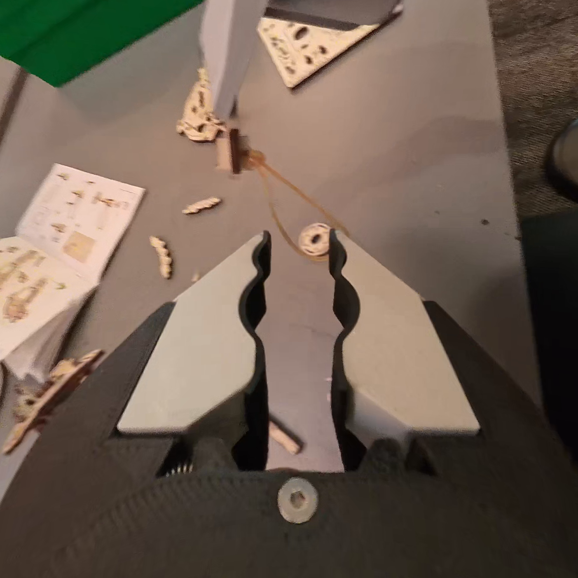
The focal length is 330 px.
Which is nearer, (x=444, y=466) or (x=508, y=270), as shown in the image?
(x=444, y=466)

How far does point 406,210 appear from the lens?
0.588ft

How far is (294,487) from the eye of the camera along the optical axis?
0.05 metres

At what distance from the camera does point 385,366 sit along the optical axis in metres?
0.07

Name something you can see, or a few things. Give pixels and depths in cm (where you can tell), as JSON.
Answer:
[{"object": "thin rubber band", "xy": [274, 212]}, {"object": "open instruction booklet", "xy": [34, 259], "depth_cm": 31.9}, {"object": "small round wooden wheel", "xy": [314, 239], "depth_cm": 19.9}, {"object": "grey table", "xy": [398, 173], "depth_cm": 18.6}]

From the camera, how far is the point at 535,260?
0.18m

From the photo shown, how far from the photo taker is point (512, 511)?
5.2 centimetres

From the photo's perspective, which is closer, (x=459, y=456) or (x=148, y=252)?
(x=459, y=456)

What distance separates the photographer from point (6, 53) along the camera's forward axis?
1.212 feet

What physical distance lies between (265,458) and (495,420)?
0.14 m

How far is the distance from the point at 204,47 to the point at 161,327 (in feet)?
0.31

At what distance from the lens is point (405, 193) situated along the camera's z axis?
0.596ft

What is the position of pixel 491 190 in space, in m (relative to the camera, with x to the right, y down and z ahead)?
(0.103, -0.050, 0.162)

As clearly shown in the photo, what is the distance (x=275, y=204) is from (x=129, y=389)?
0.17m

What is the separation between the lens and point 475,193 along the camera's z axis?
0.541 feet

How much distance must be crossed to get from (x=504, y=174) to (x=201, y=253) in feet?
0.63

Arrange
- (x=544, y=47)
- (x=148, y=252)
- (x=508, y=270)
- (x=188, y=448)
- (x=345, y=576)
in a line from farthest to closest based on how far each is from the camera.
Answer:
(x=544, y=47)
(x=148, y=252)
(x=508, y=270)
(x=188, y=448)
(x=345, y=576)

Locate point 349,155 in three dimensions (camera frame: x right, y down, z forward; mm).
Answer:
(39, -85, 204)
